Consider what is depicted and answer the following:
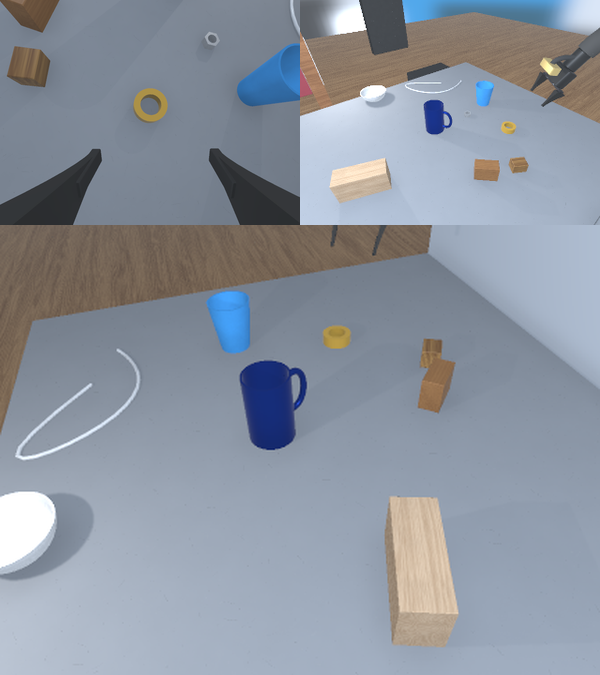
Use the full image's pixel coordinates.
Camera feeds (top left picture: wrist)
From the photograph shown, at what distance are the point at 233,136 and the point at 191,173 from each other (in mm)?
97

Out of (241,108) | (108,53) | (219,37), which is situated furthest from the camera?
(219,37)

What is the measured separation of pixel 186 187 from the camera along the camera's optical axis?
24.4cm

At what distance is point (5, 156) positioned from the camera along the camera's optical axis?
0.214 metres

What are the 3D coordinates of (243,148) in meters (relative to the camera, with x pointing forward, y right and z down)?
(0.272, 0.160, 0.062)

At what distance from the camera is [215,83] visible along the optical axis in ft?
0.943

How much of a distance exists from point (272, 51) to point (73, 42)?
1.231 ft

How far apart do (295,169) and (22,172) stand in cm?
43.0

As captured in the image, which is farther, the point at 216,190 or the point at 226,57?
the point at 226,57

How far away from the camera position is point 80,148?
23.1 centimetres

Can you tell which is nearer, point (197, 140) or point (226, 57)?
point (197, 140)

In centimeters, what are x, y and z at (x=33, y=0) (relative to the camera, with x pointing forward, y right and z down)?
(21.7, -15.8, -15.2)

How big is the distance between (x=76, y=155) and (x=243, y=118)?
28.1 centimetres

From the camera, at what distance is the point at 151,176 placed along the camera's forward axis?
239 mm

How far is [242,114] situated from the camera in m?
0.284

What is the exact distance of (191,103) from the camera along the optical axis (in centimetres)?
27.3

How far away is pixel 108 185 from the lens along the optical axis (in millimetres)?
228

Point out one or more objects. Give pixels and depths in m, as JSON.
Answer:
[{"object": "block", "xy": [28, 66], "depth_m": 0.210}, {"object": "cup", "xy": [273, 80], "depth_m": 0.213}, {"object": "nut", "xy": [212, 38], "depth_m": 0.299}]
